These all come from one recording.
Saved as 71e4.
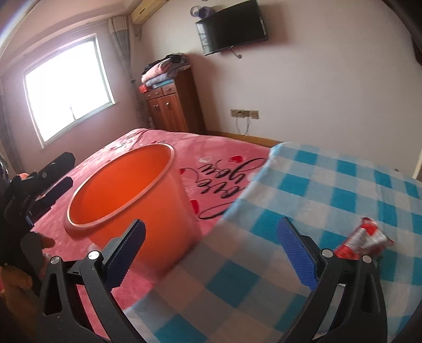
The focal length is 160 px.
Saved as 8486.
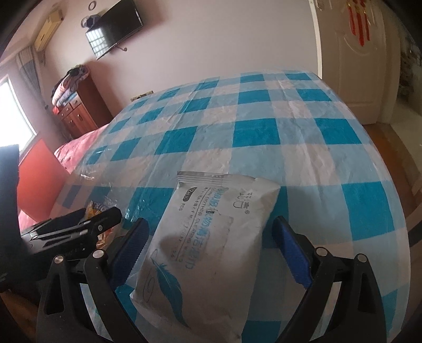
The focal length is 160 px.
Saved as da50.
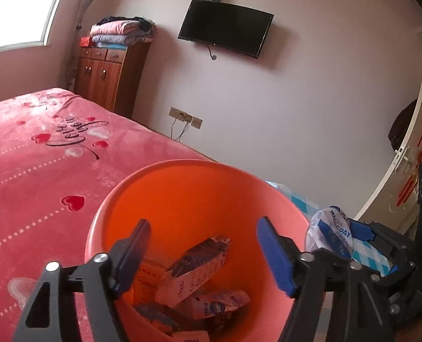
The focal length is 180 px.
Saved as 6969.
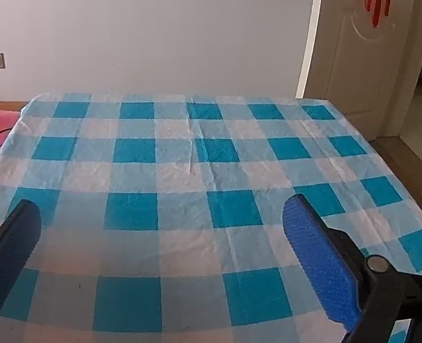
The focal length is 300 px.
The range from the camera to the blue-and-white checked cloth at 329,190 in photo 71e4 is 0.27 metres.
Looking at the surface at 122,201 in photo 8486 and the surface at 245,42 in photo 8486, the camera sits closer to the surface at 122,201 in photo 8486.
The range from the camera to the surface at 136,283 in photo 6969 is 0.26 metres.
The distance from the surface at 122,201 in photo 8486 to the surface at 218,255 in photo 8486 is 0.15 metres.
